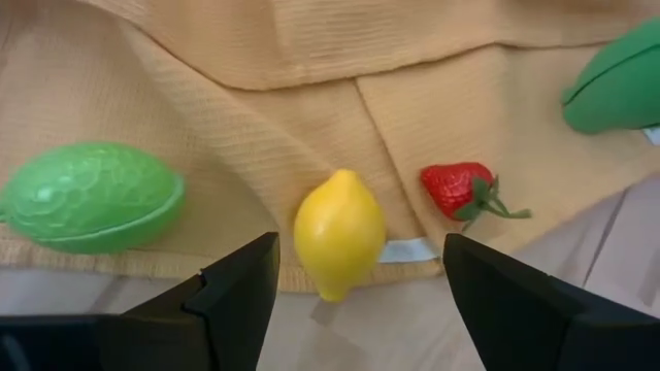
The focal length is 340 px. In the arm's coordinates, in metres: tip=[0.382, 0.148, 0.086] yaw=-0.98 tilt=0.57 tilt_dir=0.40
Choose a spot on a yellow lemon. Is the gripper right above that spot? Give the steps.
Yellow lemon: pixel (340, 232)
Where the gripper would land: (344, 251)
Offset right in the image: about -0.002 m
Offset up in the image: about 0.008 m
Image right, in the arm's axes = (cos(yaw), sin(yaw)) = (cos(-0.98), sin(-0.98)) = (0.557, -0.830)
Image up, in the arm's axes = (-sin(yaw), cos(yaw)) = (0.830, 0.557)
Move = offset right * image right + offset up * image up = -0.002 * (0.557, -0.830) + 0.008 * (0.830, 0.557) = (0.006, 0.006) m
New position = tip + move = (0.382, 0.148) + (0.006, 0.006) = (0.388, 0.154) m
Length of the move = sqrt(0.006^2 + 0.006^2) = 0.008 m
Lined up (within 0.02 m)? 0.008 < 0.02, so yes
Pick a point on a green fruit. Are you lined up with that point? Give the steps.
Green fruit: pixel (93, 197)
Where the gripper would land: (344, 251)
Offset right in the image: about -0.101 m
Offset up in the image: about 0.021 m
Image right, in the arm's axes = (cos(yaw), sin(yaw)) = (cos(-0.98), sin(-0.98)) = (0.557, -0.830)
Image up, in the arm's axes = (-sin(yaw), cos(yaw)) = (0.830, 0.557)
Move = offset right * image right + offset up * image up = -0.101 * (0.557, -0.830) + 0.021 * (0.830, 0.557) = (-0.039, 0.096) m
New position = tip + move = (0.382, 0.148) + (-0.039, 0.096) = (0.343, 0.244) m
Length of the move = sqrt((-0.039)^2 + 0.096^2) = 0.104 m
Lined up (within 0.02 m)? 0.104 >= 0.02, so no
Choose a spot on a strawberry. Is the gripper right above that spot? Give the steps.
Strawberry: pixel (461, 184)
Where the gripper would land: (344, 251)
Offset right in the image: about 0.061 m
Offset up in the image: about 0.033 m
Image right, in the arm's axes = (cos(yaw), sin(yaw)) = (cos(-0.98), sin(-0.98)) = (0.557, -0.830)
Image up, in the arm's axes = (-sin(yaw), cos(yaw)) = (0.830, 0.557)
Move = offset right * image right + offset up * image up = 0.061 * (0.557, -0.830) + 0.033 * (0.830, 0.557) = (0.061, -0.032) m
New position = tip + move = (0.382, 0.148) + (0.061, -0.032) = (0.443, 0.116) m
Length of the move = sqrt(0.061^2 + (-0.032)^2) = 0.069 m
Lined up (within 0.02 m)? 0.069 >= 0.02, so no
